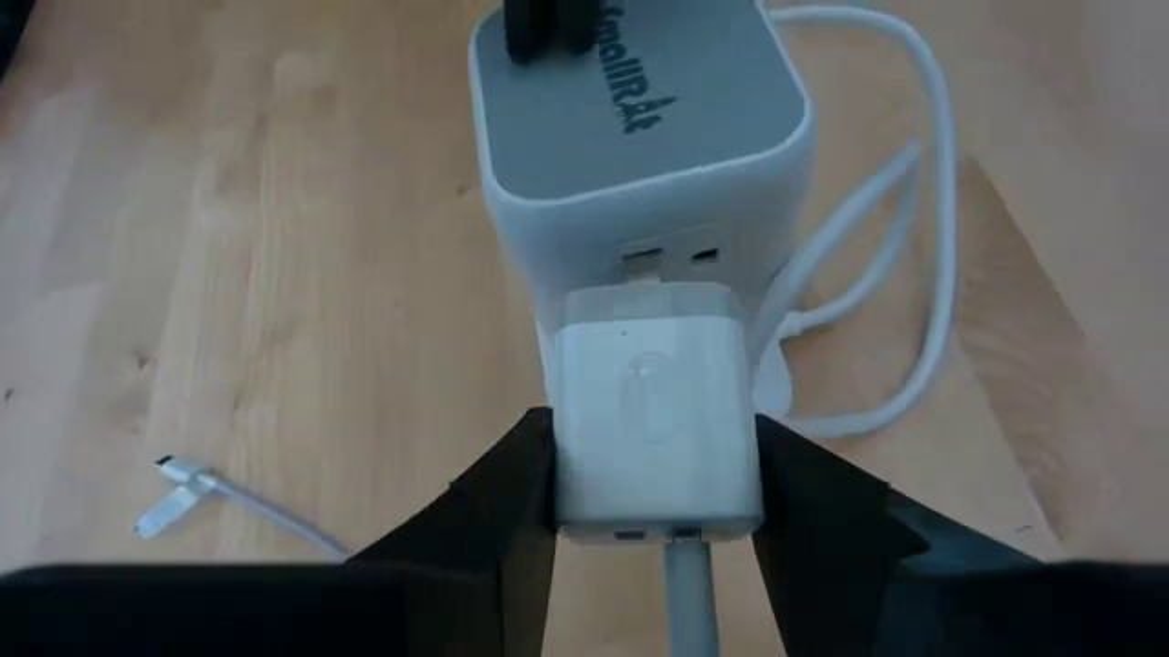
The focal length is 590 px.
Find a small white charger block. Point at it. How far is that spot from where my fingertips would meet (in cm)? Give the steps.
Where the fingertips would meet: at (643, 438), depth ≈ 11.0 cm
Small white charger block: at (654, 417), depth ≈ 9.0 cm
Ahead = object depth - fingertip depth = 9.0 - 11.0 = -2.0 cm
Right of the fingertips ≈ 0.0 cm
Down from the fingertips ≈ -0.7 cm
Straight-line distance = √(ahead² + right² + down²) = √((-2.0)² + 0.0² + (-0.7)²) = 2.1 cm
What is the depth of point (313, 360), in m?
0.269
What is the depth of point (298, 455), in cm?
24.9
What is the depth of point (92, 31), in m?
0.423
